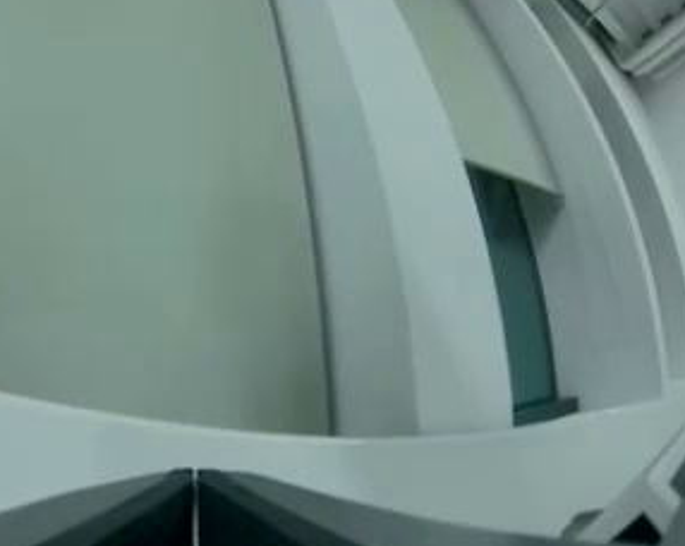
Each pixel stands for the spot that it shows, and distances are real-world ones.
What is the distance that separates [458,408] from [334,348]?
0.669ft

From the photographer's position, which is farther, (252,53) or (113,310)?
(252,53)

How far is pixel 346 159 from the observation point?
1.933ft

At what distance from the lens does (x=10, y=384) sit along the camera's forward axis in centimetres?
30.2

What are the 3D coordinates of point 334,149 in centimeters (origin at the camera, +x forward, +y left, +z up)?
(61.7, 0.7, 20.8)

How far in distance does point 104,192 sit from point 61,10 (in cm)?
42.5

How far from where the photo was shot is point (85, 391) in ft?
1.186

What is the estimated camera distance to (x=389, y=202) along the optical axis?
52.0 cm

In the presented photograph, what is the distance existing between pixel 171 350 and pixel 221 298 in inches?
4.38

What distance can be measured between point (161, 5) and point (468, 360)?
2.828 ft

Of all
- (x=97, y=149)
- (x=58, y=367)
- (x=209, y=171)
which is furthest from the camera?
(x=209, y=171)

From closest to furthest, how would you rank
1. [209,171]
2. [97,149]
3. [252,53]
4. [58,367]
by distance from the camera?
[58,367]
[97,149]
[209,171]
[252,53]

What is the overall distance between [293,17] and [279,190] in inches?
17.11

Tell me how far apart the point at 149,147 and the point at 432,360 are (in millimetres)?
523

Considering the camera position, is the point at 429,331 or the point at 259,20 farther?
the point at 259,20

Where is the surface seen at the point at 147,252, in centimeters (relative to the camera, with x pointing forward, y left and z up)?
(46.1, 27.2, 3.3)

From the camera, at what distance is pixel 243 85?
65.7cm

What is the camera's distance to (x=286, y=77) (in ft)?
2.400

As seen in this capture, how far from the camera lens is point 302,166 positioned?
2.240 feet

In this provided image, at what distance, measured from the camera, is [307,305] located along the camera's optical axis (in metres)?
0.605

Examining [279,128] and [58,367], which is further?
[279,128]

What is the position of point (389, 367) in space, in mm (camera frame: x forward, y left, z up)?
(489, -65, -123)

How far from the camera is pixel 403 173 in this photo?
56.0 centimetres
